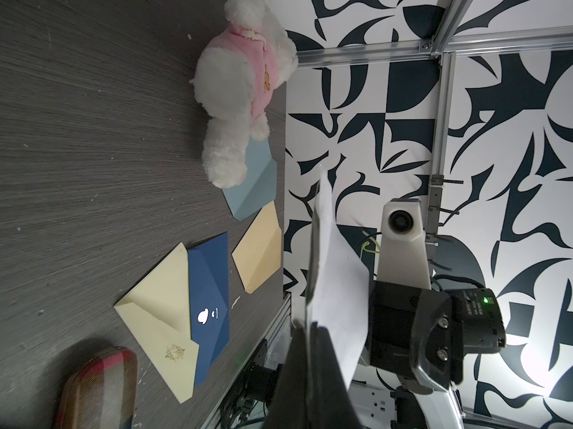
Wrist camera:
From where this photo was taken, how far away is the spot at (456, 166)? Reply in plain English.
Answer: I'd estimate 631 millimetres.
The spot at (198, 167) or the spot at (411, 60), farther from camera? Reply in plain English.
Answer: The spot at (411, 60), I'd say.
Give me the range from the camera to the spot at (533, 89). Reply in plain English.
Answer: 545 millimetres.
